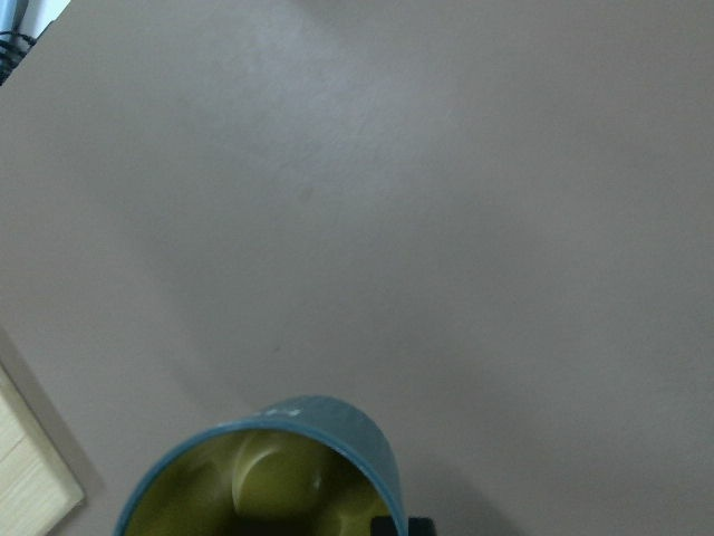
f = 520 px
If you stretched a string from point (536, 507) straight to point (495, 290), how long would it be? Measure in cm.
~13.5 cm.
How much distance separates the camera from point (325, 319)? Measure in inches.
~14.2 in.
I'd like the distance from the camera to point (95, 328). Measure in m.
~0.409 m.
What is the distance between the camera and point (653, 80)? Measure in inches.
~12.5 in.
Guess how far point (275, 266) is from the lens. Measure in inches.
~14.7 in.
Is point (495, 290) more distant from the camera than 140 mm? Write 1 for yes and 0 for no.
1
